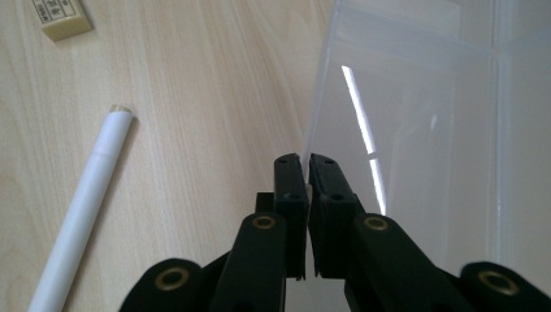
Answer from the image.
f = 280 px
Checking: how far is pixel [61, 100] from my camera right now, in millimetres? 158 millimetres.
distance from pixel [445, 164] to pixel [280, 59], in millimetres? 131 millimetres.
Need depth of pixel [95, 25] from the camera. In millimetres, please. 172 millimetres.
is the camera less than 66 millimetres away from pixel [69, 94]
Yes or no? No.
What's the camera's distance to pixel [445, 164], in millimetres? 189 millimetres.
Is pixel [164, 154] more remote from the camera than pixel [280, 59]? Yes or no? No.
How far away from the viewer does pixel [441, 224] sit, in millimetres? 179 millimetres.
